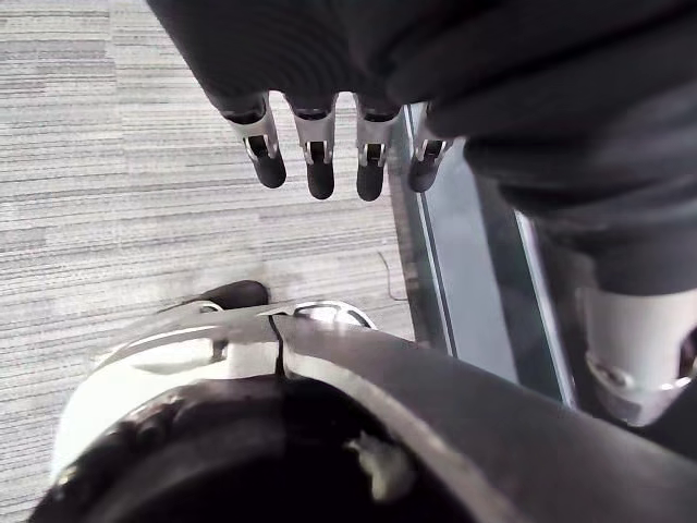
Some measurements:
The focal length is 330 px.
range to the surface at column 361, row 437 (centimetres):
10
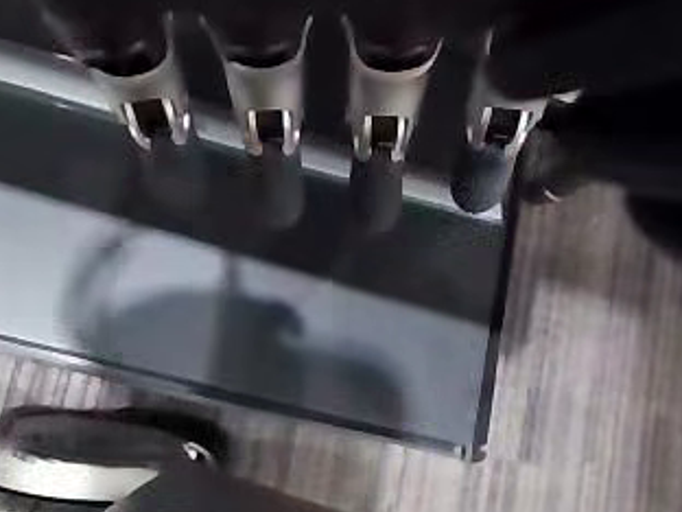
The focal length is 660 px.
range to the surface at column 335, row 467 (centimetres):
63
